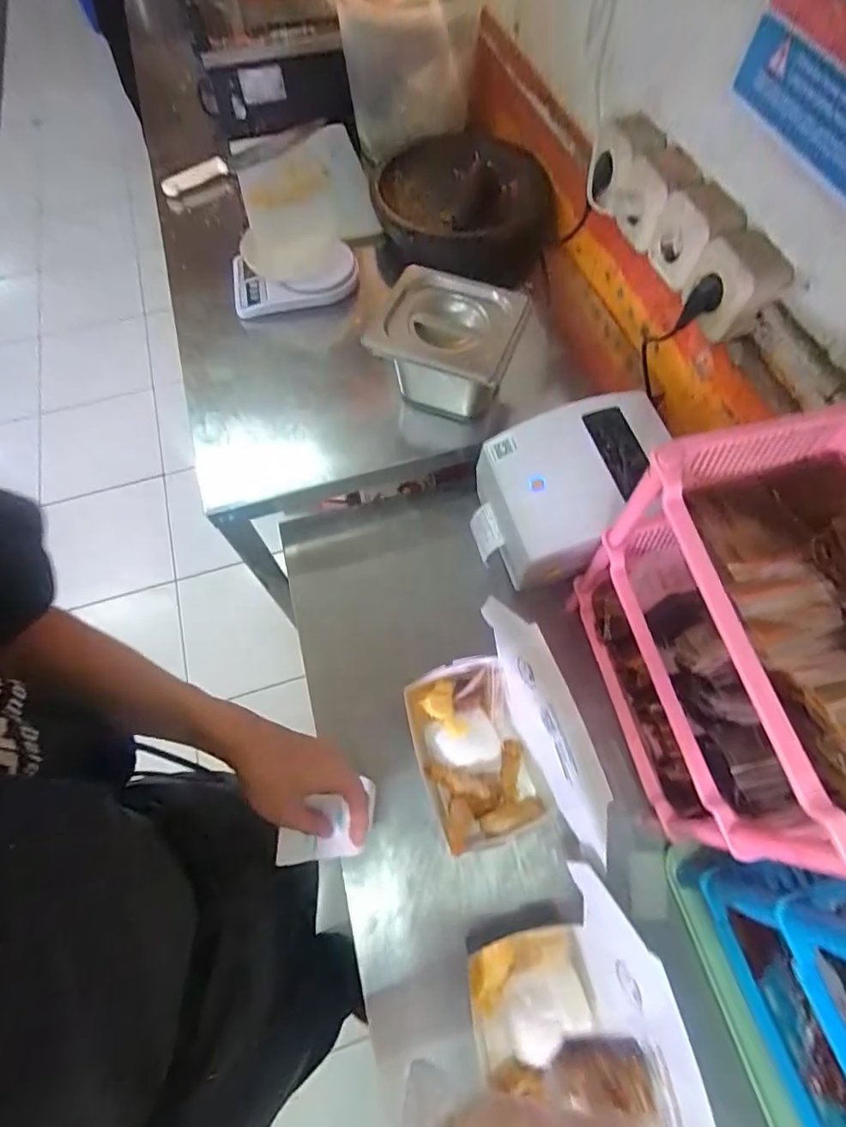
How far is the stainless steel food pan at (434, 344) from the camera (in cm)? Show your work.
Endpoints: (373, 316), (507, 369)
True size ~ 20.1 cm
Size in pixels = sqrt((507 - 373)**2 + (369 - 316)**2) = 144 px
Focal length ~ 510 px
Distance = focal length * true size / size in pixels = 510 * 20.1 / 144 = 71.2 cm
